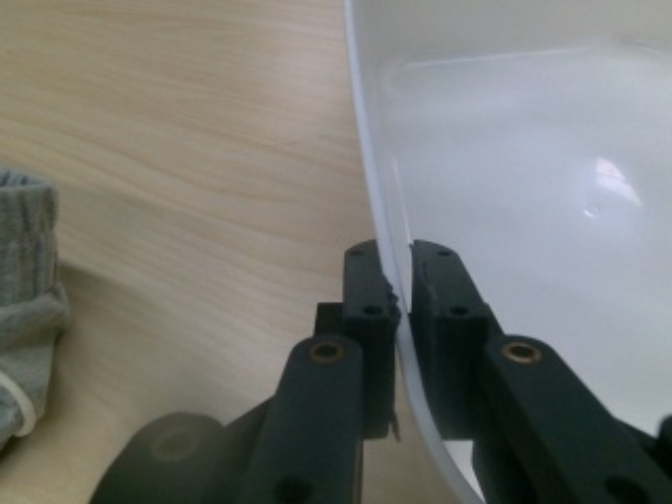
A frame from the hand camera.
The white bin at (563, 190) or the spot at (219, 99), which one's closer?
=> Of the two, the spot at (219, 99) and the white bin at (563, 190), the one nearest the camera is the white bin at (563, 190).
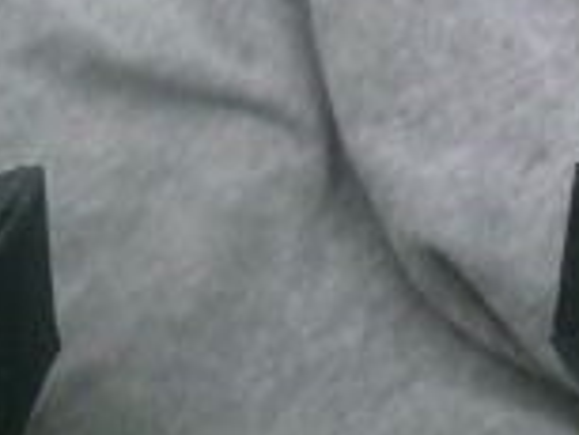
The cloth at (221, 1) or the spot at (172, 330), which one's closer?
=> Of the two, the spot at (172, 330) and the cloth at (221, 1), the one nearest the camera is the spot at (172, 330).
